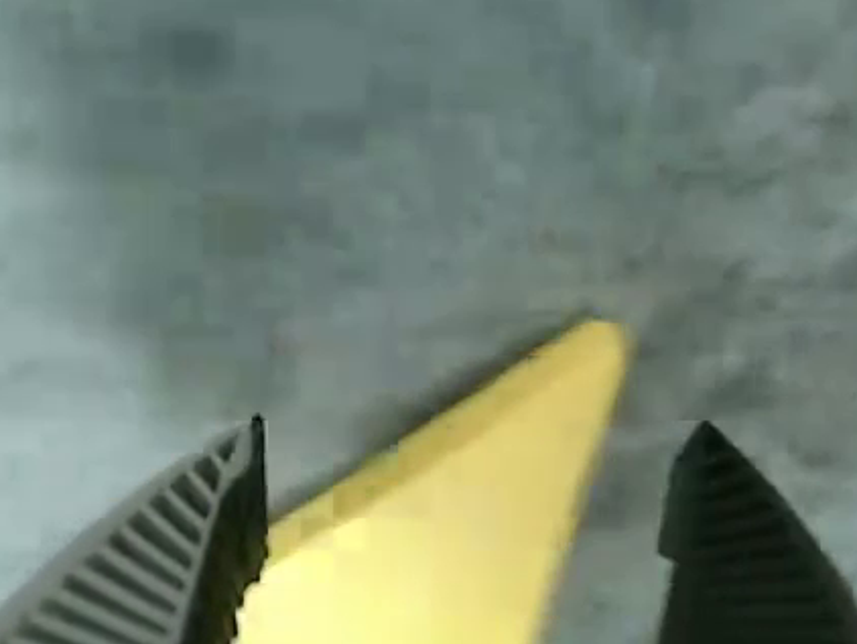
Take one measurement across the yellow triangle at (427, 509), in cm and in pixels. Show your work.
Real size ≈ 3.8 cm
Edges: (343, 480), (564, 557)
Size in pixels = √((564 − 343)² + (557 − 480)²) = 234 px
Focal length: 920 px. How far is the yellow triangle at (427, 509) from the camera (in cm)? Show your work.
Distance from the camera = focal length × real size ÷ size in pixels = 920 × 3.8 ÷ 234 = 14.9 cm
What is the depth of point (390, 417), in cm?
13.7
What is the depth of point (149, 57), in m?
0.11
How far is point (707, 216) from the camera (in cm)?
12.4
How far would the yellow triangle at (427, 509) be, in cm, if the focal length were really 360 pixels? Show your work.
Distance from the camera = focal length × real size ÷ size in pixels = 360 × 3.8 ÷ 234 = 5.8 cm
